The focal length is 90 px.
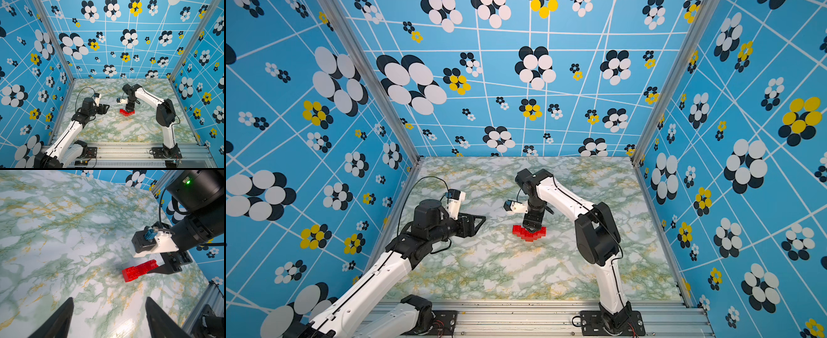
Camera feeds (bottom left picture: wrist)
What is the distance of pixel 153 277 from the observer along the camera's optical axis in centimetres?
39.5

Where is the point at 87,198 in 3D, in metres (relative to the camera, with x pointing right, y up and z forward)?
(-0.108, 0.226, 0.388)

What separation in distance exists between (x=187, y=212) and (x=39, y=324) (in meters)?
0.363

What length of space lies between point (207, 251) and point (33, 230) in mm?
864

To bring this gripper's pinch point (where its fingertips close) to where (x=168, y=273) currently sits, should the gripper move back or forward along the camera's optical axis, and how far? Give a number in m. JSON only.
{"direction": "forward", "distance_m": 0.112}

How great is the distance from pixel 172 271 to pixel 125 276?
0.419ft

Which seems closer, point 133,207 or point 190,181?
point 190,181

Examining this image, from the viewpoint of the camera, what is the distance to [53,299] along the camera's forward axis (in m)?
0.215

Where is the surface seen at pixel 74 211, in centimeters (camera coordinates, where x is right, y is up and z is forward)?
(-13.9, 14.6, 33.0)

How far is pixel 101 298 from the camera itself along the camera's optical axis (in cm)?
26.9

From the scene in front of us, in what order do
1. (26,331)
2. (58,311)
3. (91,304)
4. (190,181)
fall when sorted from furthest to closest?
1. (91,304)
2. (26,331)
3. (190,181)
4. (58,311)

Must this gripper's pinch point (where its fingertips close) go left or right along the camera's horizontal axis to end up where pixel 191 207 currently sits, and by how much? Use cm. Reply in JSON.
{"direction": "right", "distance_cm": 13.6}

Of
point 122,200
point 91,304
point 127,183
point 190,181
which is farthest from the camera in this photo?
point 127,183

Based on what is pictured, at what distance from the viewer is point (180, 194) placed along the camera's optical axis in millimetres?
153

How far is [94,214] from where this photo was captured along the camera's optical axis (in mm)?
372

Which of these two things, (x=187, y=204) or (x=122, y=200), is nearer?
(x=187, y=204)

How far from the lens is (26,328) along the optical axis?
182 mm

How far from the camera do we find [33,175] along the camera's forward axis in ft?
0.993

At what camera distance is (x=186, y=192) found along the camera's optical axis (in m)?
0.147

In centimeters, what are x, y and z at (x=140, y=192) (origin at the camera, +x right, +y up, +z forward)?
(20.5, 41.6, 66.3)

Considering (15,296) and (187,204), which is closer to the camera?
(187,204)

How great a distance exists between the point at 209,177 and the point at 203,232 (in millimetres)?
79

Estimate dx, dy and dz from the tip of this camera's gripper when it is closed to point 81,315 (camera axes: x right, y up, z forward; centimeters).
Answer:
(-7.1, -9.3, 13.4)

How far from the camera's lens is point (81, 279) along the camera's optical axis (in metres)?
0.262

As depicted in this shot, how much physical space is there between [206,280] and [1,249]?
2.972 ft

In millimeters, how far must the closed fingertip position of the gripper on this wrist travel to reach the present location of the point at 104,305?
189

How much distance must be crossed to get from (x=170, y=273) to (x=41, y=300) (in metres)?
0.285
